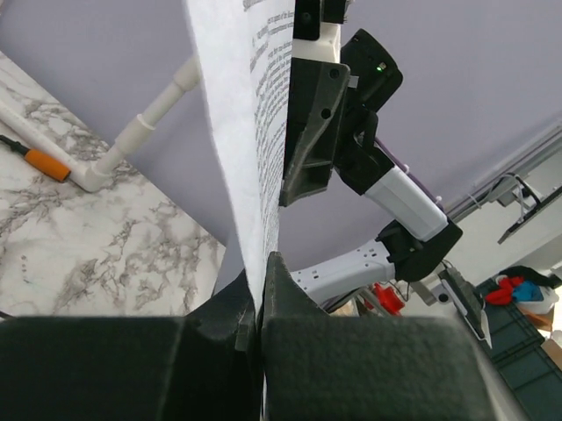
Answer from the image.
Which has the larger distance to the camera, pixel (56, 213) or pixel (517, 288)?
Pixel (517, 288).
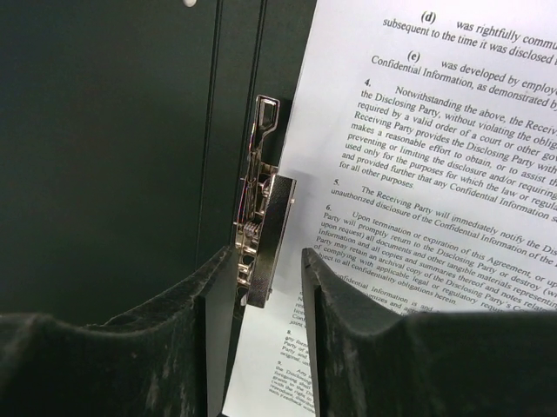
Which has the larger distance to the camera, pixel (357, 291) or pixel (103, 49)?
Pixel (103, 49).
